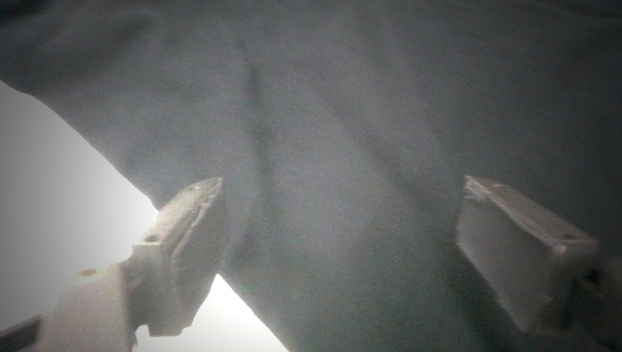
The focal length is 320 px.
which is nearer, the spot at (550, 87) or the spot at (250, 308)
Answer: spot at (250, 308)
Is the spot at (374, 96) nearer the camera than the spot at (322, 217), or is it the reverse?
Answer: spot at (322, 217)
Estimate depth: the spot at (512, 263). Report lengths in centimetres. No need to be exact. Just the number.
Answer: 8
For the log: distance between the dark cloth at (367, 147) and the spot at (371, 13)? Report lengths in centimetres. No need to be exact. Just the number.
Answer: 10
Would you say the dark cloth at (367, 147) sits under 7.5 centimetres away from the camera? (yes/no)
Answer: No
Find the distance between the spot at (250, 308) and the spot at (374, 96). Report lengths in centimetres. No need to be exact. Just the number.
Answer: 13
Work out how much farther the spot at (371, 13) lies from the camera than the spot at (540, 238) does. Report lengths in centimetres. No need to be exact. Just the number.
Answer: 14
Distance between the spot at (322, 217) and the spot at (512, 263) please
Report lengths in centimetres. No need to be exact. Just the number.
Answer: 10
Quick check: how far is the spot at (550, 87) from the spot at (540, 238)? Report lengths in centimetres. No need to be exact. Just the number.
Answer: 17
